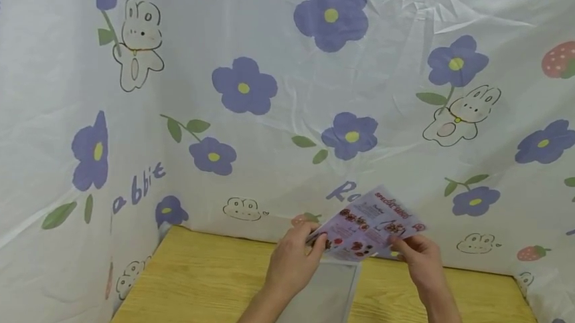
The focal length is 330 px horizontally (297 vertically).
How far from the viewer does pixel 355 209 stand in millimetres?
556

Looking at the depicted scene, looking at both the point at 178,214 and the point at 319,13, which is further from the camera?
the point at 178,214

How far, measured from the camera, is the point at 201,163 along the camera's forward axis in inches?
29.93

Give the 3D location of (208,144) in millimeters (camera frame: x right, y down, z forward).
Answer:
(-163, -39, 724)

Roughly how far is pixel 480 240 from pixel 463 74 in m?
0.522

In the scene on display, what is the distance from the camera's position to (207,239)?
2.990 ft

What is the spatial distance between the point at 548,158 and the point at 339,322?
591 millimetres

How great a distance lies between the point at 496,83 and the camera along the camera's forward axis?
0.560 m

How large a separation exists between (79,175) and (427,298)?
1.761ft

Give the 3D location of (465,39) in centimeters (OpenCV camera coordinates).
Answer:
(28.5, -21.9, 50.1)

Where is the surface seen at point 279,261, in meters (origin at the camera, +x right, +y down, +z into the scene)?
(-0.011, 0.176, 0.521)

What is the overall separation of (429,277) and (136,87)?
2.014 ft

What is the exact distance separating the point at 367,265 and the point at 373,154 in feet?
1.327

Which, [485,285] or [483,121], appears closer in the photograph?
[483,121]

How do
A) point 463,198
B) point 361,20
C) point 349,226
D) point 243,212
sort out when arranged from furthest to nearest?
point 243,212, point 463,198, point 349,226, point 361,20

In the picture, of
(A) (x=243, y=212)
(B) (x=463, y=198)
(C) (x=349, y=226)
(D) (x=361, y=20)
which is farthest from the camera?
(A) (x=243, y=212)

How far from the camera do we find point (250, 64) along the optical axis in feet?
1.954

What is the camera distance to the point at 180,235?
0.912 m

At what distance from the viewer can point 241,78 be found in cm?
61.4

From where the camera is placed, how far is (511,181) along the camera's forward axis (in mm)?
677

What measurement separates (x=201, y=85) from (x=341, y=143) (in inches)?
11.49

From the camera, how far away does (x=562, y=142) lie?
0.600 m

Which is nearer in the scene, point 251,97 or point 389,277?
point 251,97
